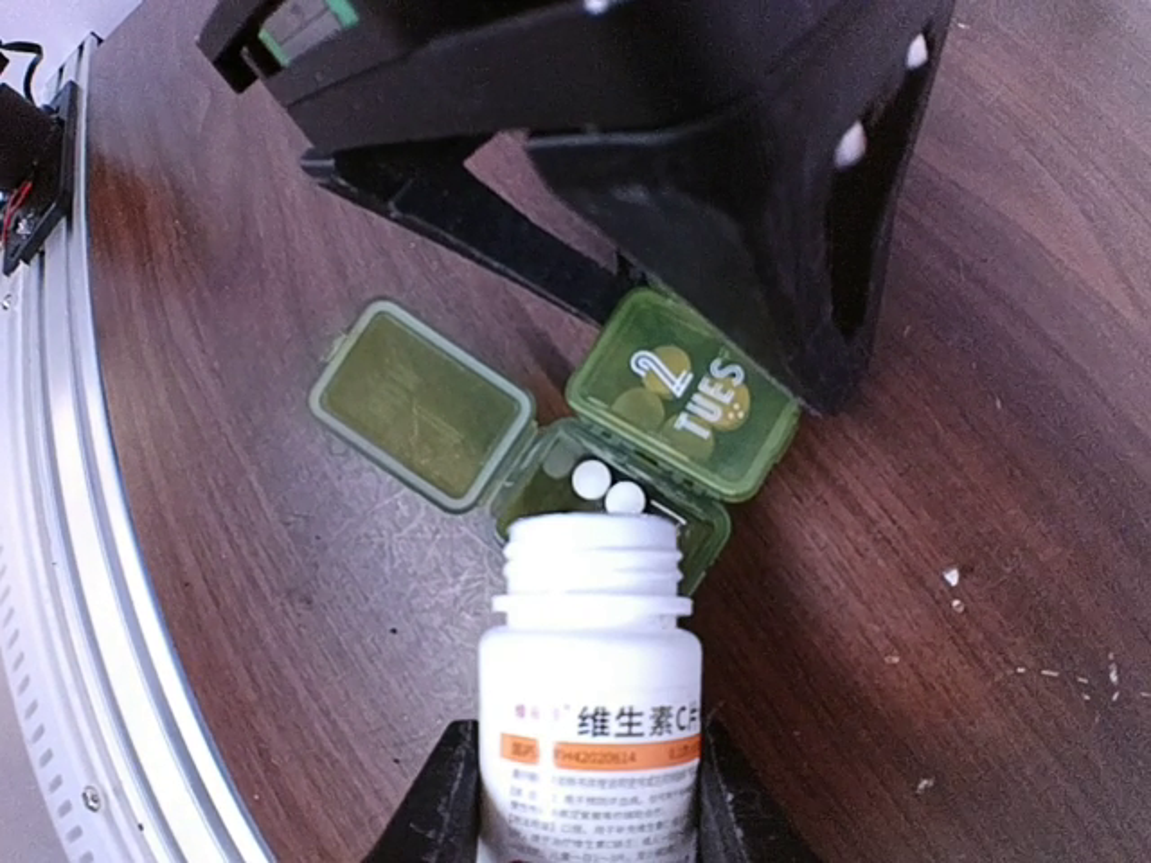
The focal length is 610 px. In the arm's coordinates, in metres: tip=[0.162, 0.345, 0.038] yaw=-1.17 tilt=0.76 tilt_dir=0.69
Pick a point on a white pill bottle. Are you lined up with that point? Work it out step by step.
White pill bottle: at (588, 675)
Going straight down, the gripper lands at: (594, 754)
Offset right in the image: about 0.006 m
Offset up in the image: about 0.016 m
Image right, in the arm's axes = (cos(yaw), sin(yaw)) = (cos(-1.17), sin(-1.17)) = (0.390, -0.921)
Image up, in the arm's axes = (-sin(yaw), cos(yaw)) = (0.921, 0.390)
Move = offset right * image right + offset up * image up = 0.006 * (0.390, -0.921) + 0.016 * (0.921, 0.390) = (0.017, 0.001) m
New position = tip + move = (0.162, 0.345) + (0.017, 0.001) = (0.179, 0.346) m
Distance to move = sqrt(0.017^2 + 0.001^2) = 0.017 m
Lined up (within 0.02 m)? 0.017 < 0.02, so yes
